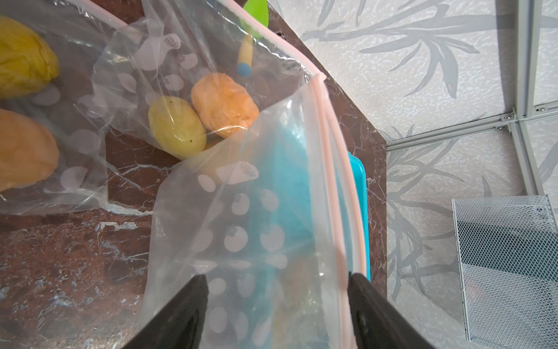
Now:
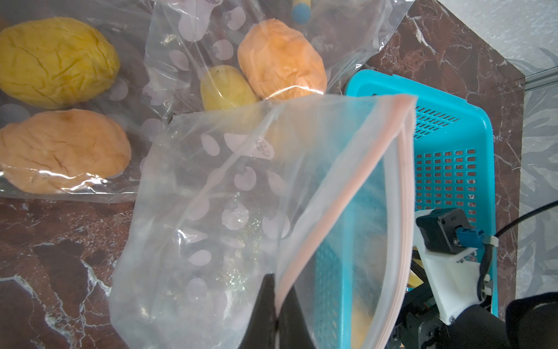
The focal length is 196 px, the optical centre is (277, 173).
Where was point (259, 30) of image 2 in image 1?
[212, 79]
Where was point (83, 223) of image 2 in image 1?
out of view
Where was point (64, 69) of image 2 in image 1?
out of view
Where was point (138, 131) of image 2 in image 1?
[65, 139]
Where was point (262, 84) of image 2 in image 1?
[211, 120]
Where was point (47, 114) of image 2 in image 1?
out of view
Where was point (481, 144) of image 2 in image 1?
[360, 183]
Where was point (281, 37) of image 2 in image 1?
[230, 89]
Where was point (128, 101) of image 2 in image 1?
[58, 107]
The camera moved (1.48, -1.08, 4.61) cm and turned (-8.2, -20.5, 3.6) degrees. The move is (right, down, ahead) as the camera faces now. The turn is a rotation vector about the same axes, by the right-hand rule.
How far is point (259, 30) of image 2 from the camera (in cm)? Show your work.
Match in image 1: (212, 79)
Lens distortion: small, but non-square pixels can throw off triangulation
Depth ≈ 16.9 cm
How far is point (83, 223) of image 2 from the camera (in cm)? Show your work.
Match in image 1: out of view, so can't triangulate
Depth ≈ 19.7 cm
